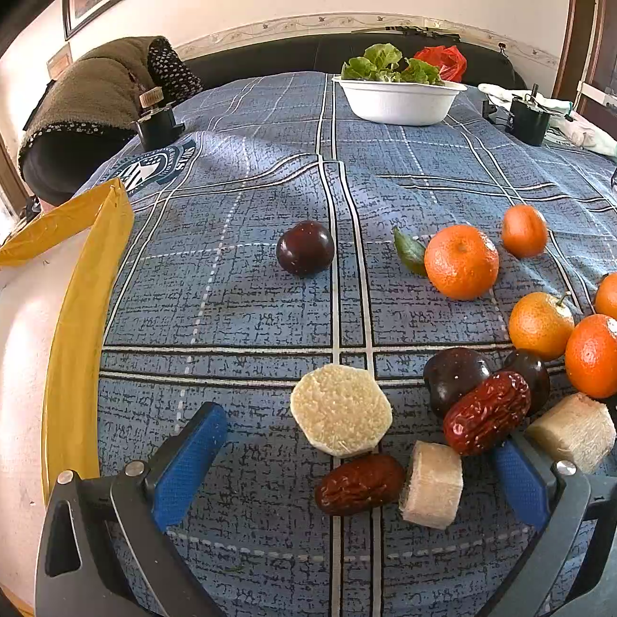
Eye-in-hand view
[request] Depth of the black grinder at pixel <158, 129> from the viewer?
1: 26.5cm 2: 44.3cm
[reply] 1
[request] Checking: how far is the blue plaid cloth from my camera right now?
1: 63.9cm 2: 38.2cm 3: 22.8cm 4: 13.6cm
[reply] 4
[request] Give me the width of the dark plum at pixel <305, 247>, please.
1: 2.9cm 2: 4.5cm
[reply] 1
